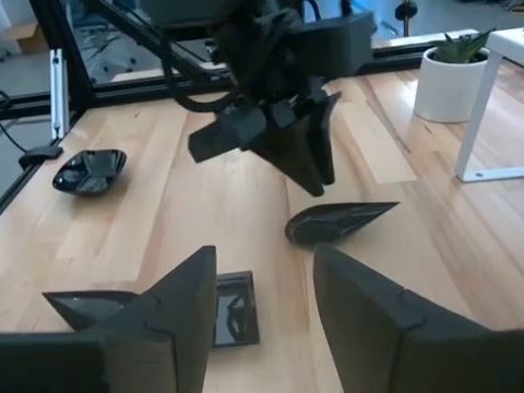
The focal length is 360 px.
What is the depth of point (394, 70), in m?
0.598
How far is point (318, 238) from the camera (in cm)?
30.6
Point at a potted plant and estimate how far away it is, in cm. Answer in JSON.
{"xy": [454, 60], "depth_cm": 41.8}
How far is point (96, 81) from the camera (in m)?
0.673
